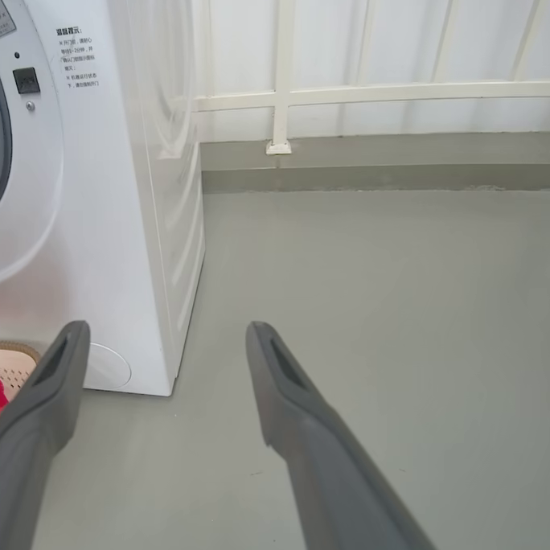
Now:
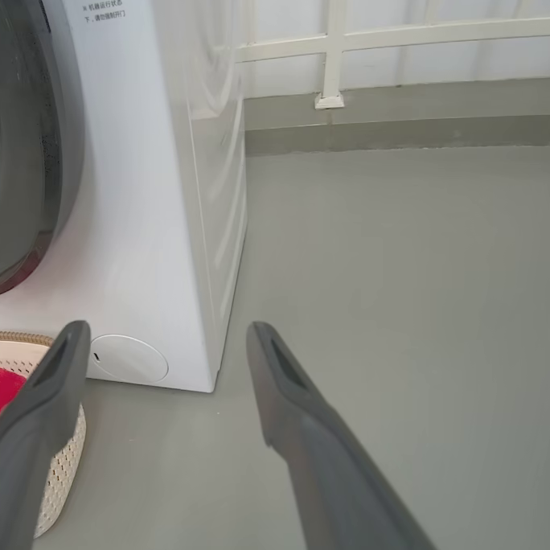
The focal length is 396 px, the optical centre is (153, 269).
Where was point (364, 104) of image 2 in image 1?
[309, 151]
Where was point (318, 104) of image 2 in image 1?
[268, 150]
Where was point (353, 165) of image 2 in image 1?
[300, 203]
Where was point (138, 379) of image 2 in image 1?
[103, 385]
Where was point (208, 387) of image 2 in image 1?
[167, 391]
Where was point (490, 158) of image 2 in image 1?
[415, 200]
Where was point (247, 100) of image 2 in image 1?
[204, 145]
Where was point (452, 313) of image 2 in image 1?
[376, 330]
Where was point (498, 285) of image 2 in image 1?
[415, 306]
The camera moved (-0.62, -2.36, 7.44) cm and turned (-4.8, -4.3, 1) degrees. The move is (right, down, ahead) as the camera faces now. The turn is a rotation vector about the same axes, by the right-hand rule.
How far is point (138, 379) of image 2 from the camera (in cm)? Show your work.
Same point in image 1: (103, 385)
Lens distortion: small
With the camera's turn undone = (103, 385) rotated by (4.8, 4.3, -1) degrees = (135, 350)
Shift in y = 350 − 379 = -29 px
Pixels from centre = 350 − 269 = 81 px
Depth = (focal length × move down − pixels from centre × move ahead) ÷ shift = (396 × (-2.36) − 81 × 7.44) ÷ (-29) = (-934.56 − 602.64) ÷ (-29) = -1537.2 ÷ (-29) = 53.0 cm
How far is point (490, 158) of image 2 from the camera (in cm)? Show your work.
Same point in image 1: (415, 200)
Lens distortion: too large to triangulate
Depth ≈ 82.0 cm
